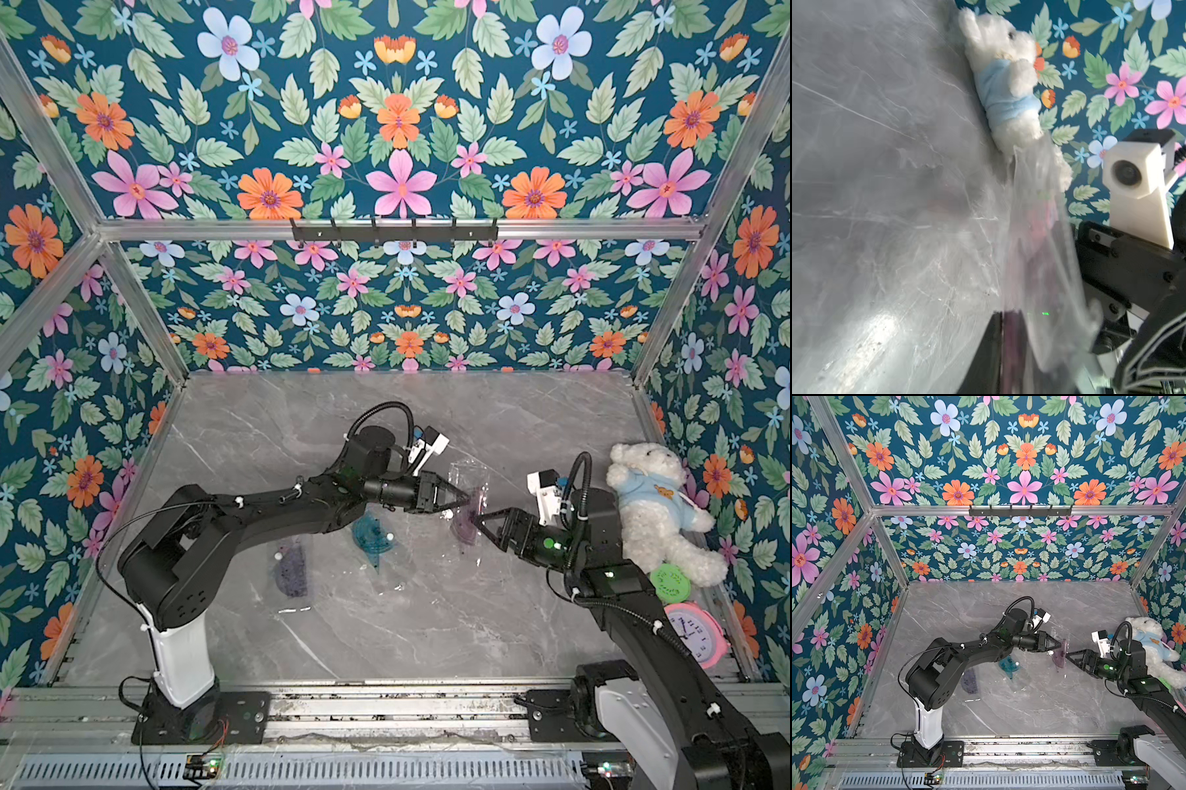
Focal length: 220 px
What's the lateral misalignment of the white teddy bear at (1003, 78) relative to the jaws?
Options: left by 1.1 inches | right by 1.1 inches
left by 1.1 inches
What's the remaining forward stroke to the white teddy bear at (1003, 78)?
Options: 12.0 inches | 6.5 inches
12.0 inches
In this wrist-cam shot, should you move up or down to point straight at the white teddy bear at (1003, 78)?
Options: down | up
up
